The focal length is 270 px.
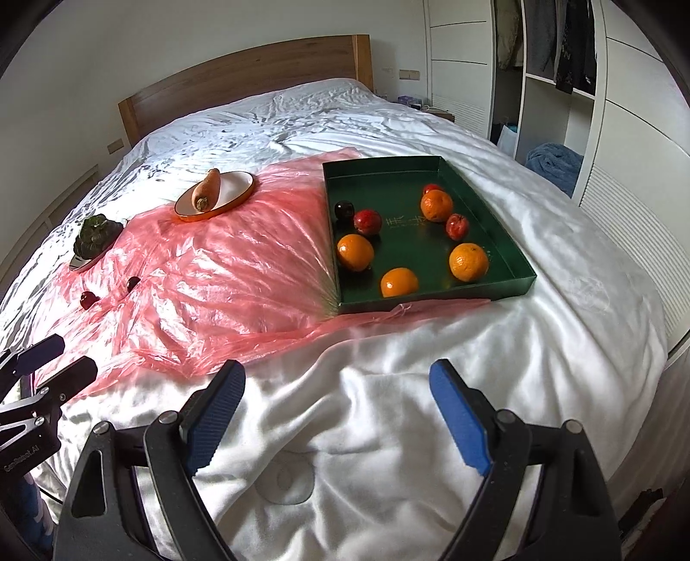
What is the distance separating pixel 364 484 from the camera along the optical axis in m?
0.146

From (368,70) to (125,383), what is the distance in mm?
2004

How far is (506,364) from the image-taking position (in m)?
0.187

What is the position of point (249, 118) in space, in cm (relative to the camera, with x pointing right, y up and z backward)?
(-46.0, 89.6, -112.6)

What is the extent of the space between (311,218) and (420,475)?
321 millimetres

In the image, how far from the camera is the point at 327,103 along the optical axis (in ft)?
3.753

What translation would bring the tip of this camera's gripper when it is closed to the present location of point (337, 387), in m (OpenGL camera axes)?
(0.000, -0.043, -0.076)

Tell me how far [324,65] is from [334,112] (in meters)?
0.797

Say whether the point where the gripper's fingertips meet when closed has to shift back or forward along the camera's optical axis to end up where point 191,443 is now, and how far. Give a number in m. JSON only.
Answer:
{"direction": "back", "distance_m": 0.069}

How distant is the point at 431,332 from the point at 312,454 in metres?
0.141

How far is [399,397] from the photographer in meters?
0.181

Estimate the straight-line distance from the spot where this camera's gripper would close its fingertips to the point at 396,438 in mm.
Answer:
81

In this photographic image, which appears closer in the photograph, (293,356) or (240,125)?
(293,356)

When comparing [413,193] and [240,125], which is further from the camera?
[240,125]

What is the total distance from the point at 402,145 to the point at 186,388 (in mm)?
585

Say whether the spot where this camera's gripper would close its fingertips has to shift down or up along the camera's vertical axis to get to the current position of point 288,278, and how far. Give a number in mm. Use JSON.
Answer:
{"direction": "up", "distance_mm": 48}

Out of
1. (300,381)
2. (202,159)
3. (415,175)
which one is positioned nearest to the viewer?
(300,381)

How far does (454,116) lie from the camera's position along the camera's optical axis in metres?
1.418

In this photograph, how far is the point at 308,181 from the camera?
0.437 metres

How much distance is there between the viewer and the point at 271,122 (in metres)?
0.985

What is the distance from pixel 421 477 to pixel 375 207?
0.339 meters

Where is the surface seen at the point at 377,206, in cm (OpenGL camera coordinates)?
(5.9, 12.2, -37.4)

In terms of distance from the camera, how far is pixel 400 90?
156.8 centimetres

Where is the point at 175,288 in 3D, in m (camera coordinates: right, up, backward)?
(-0.196, 0.001, -0.280)

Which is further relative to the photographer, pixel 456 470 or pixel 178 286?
pixel 178 286

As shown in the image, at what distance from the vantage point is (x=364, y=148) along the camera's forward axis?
52.8 cm

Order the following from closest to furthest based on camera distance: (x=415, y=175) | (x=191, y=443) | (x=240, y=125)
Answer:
1. (x=191, y=443)
2. (x=415, y=175)
3. (x=240, y=125)
